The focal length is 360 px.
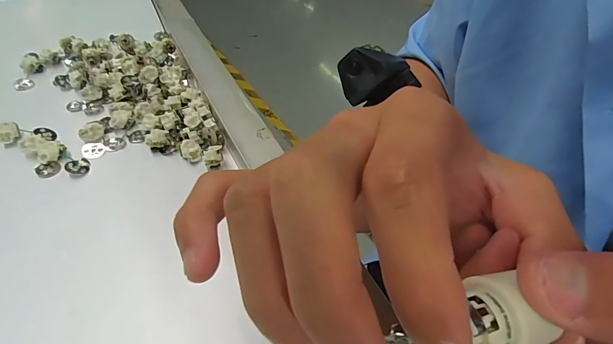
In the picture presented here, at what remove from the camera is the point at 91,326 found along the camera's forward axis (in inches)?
15.75

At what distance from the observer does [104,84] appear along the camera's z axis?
0.308m

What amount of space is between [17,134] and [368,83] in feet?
0.852

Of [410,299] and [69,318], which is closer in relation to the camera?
[410,299]

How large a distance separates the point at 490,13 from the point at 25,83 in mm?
378

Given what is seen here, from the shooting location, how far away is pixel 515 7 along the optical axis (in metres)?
0.218

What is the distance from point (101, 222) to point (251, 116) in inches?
9.58

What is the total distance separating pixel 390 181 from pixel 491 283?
0.130 ft

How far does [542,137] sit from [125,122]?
29.3cm

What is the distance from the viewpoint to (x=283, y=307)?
8.9cm

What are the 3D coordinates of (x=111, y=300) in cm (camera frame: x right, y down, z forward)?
(-22.0, 14.5, 40.7)

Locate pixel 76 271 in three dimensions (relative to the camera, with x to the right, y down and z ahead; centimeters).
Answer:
(-26.0, 11.3, 40.9)

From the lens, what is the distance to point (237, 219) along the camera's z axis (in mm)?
96

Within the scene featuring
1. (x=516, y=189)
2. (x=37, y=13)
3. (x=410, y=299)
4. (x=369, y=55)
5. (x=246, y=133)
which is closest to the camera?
(x=410, y=299)

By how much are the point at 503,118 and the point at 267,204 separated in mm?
217

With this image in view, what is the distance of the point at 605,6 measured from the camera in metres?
0.158

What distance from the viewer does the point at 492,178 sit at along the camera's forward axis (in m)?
0.131

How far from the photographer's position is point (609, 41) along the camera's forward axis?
0.159 m

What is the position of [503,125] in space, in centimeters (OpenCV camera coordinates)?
(13.7, -3.3, 25.2)

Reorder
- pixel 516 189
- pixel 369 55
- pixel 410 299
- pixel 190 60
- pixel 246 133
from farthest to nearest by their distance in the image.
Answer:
pixel 190 60
pixel 246 133
pixel 369 55
pixel 516 189
pixel 410 299

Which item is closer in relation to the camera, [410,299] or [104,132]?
[410,299]

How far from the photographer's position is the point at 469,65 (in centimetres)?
24.8

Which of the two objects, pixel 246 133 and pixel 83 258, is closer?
pixel 246 133
